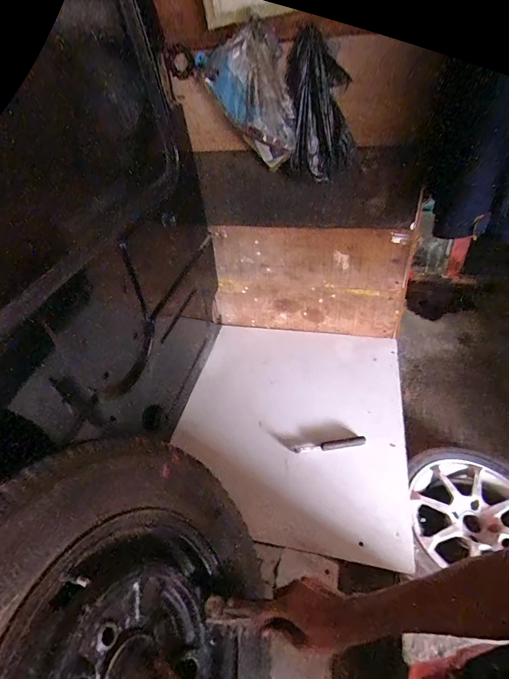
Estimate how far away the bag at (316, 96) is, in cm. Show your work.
Endpoints: (312, 23), (319, 182)
True size ≈ 32.4 cm
Size in the image = √((319 − 312)² + (182 − 23)²) = 159 px
Focal length ≈ 360 px
Distance = focal length × true size / size in the image = 360 × 32.4 / 159 = 73.4 cm
